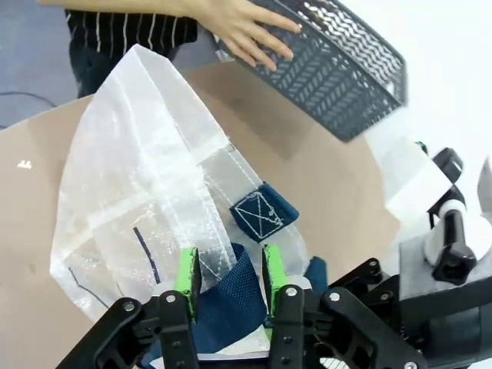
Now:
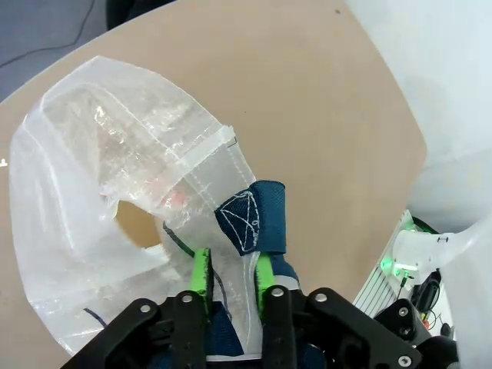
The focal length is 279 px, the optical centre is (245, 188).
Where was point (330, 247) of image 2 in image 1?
hidden
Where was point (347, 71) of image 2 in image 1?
[327, 145]
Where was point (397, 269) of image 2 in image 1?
hidden
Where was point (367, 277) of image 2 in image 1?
hidden
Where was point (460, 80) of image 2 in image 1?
[434, 155]
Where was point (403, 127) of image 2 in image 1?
[376, 198]
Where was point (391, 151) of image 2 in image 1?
[364, 217]
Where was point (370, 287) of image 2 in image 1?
hidden
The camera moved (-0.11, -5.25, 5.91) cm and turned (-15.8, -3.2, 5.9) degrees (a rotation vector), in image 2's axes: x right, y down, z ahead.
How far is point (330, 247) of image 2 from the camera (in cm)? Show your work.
Same point in image 1: hidden, so can't triangulate
Depth by eye ≈ 45.2 cm
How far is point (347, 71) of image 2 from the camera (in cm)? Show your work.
Same point in image 1: (327, 145)
Lens distortion: too large to triangulate
Depth by eye ≈ 52.4 cm
